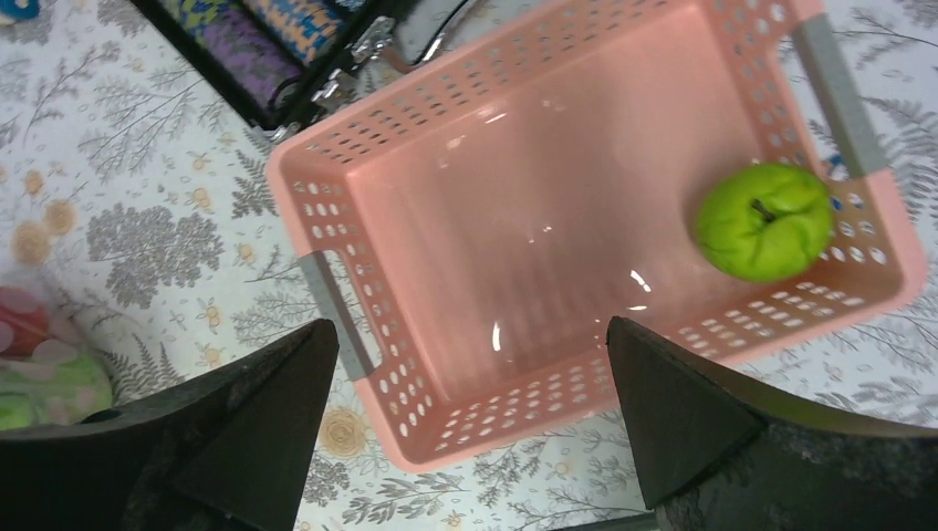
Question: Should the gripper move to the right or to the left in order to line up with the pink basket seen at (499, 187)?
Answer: right

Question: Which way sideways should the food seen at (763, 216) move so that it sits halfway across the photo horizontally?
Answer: left

